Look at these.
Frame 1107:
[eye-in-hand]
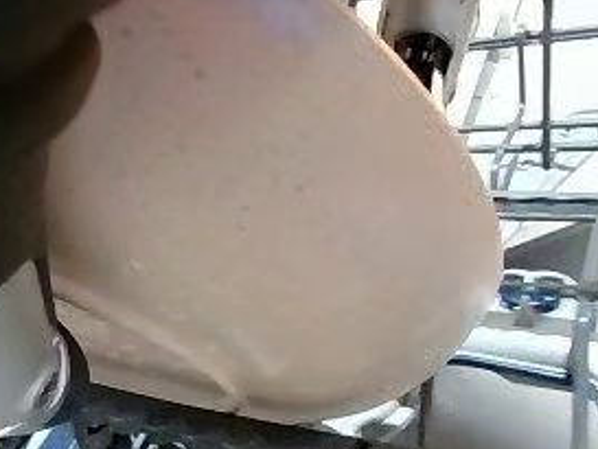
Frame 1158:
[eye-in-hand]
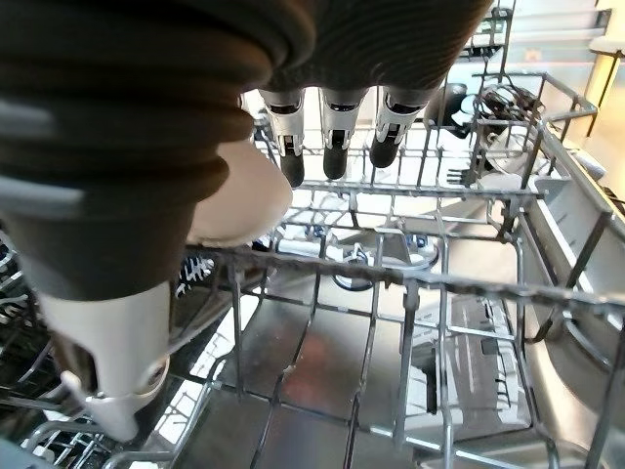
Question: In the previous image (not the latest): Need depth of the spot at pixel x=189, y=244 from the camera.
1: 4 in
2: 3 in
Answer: 1

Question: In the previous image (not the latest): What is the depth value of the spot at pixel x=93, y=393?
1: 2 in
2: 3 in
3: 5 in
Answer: 3

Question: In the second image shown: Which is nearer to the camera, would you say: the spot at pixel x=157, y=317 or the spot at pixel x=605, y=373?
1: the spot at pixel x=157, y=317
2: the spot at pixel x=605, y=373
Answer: 1

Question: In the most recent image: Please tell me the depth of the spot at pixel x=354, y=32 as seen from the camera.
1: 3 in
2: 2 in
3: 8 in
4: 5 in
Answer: 1

